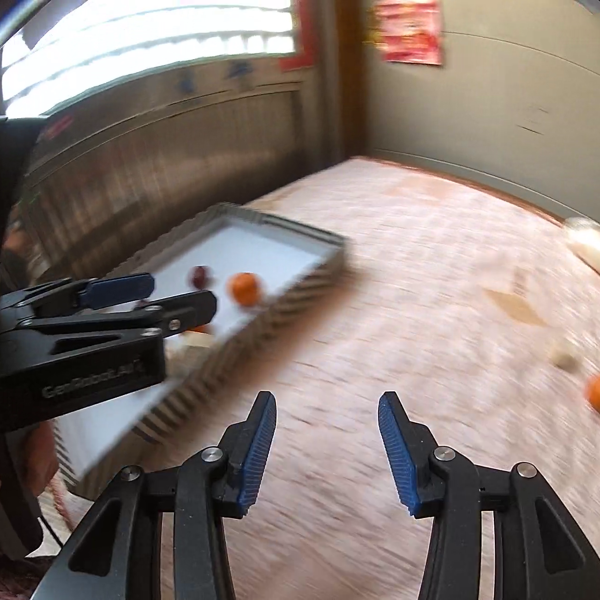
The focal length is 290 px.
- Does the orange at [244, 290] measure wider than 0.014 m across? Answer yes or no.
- yes
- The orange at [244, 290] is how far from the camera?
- 0.252 m
